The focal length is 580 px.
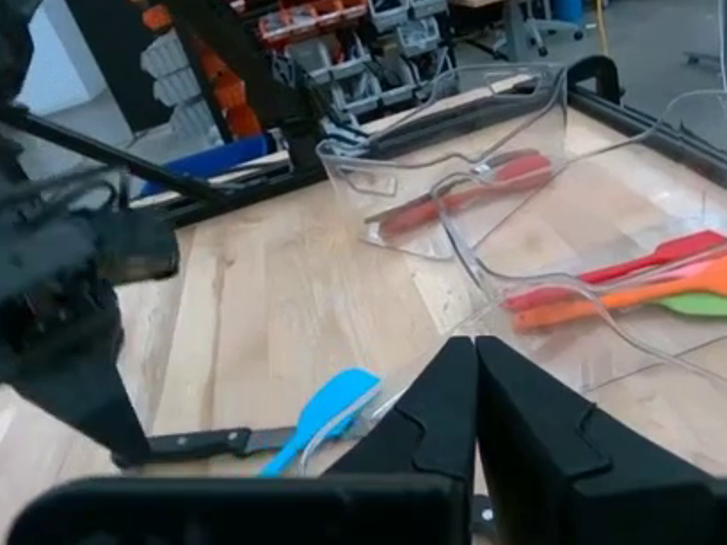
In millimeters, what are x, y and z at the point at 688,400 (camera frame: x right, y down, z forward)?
(198, 78, 330)

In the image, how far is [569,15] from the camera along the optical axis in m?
3.477

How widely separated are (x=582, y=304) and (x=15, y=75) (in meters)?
0.391

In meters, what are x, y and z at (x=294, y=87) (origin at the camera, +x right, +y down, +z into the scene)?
(-0.084, -0.231, 0.715)

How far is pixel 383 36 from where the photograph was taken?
7.301 ft

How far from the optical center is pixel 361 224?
625 mm

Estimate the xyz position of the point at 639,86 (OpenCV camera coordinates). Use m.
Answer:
(1.441, -0.975, 2.826)

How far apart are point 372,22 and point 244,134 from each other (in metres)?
0.867

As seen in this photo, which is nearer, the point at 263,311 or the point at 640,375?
the point at 640,375

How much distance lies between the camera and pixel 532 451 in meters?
0.066

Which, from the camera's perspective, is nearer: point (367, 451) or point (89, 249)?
point (367, 451)

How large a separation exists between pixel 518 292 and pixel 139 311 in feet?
1.345

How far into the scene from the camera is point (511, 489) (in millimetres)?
76

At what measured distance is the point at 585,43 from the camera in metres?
3.483

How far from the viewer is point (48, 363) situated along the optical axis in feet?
0.938

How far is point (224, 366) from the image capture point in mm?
502

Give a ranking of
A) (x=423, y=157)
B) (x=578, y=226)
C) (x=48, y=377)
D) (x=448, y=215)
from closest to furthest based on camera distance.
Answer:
(x=48, y=377)
(x=578, y=226)
(x=448, y=215)
(x=423, y=157)

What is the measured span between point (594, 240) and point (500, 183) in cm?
13.9

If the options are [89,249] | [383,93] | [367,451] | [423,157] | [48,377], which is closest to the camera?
[367,451]

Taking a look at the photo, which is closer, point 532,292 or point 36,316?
point 36,316

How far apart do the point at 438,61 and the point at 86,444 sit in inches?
86.07

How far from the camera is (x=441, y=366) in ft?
0.289

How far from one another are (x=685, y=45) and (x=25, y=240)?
12.237 ft
